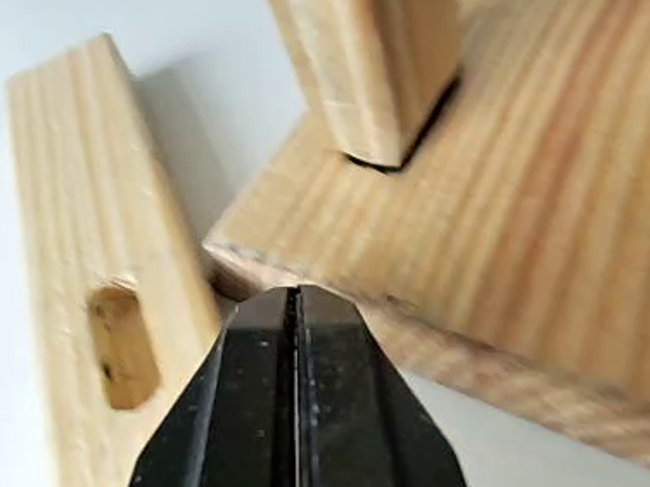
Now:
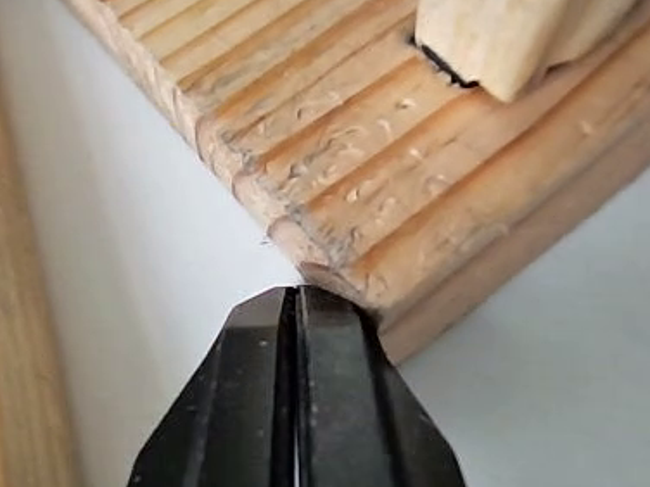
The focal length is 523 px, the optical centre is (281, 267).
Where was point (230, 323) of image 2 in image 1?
on the gripper
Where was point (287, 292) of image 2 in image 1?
on the gripper
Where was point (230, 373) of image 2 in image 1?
on the gripper
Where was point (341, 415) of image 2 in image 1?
on the gripper
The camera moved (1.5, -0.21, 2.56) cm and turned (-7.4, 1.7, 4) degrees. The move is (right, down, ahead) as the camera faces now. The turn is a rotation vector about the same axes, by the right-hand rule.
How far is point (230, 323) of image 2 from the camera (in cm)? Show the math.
Same point in image 1: it moves with the camera, so can't triangulate
Depth by eye ≈ 7.4 cm
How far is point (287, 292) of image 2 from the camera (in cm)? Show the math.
Same point in image 1: it moves with the camera, so can't triangulate
Depth by eye ≈ 8.4 cm
